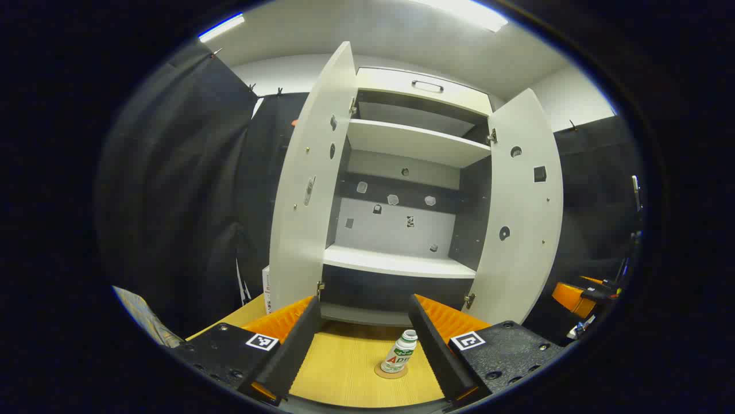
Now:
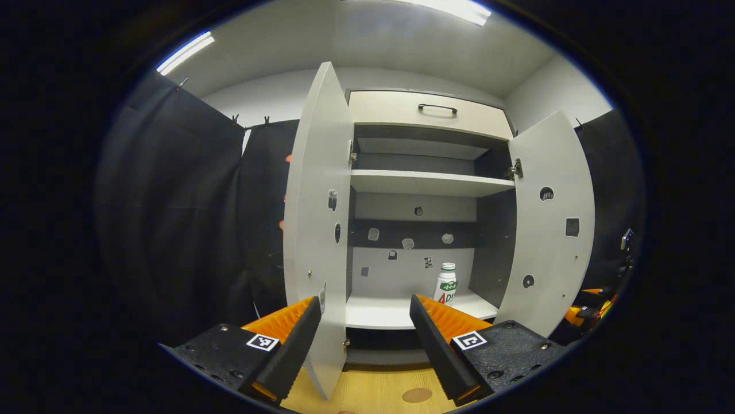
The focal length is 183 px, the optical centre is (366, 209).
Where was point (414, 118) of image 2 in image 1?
[408, 89]
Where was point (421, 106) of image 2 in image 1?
[415, 81]
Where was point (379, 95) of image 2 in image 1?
[382, 71]
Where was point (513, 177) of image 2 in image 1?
[490, 143]
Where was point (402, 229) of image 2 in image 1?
[388, 186]
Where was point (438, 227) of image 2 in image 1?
[423, 189]
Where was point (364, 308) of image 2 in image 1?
[343, 251]
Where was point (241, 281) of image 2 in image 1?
[229, 232]
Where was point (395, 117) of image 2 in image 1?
[393, 87]
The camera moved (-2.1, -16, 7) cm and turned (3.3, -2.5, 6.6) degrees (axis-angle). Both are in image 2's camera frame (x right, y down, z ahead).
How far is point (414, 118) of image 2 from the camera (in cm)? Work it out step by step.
Match in image 1: (408, 89)
Lens distortion: too large to triangulate
Depth ~ 42.3 cm
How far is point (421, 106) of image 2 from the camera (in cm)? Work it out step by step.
Match in image 1: (415, 81)
Lens distortion: too large to triangulate
Depth ~ 41.9 cm
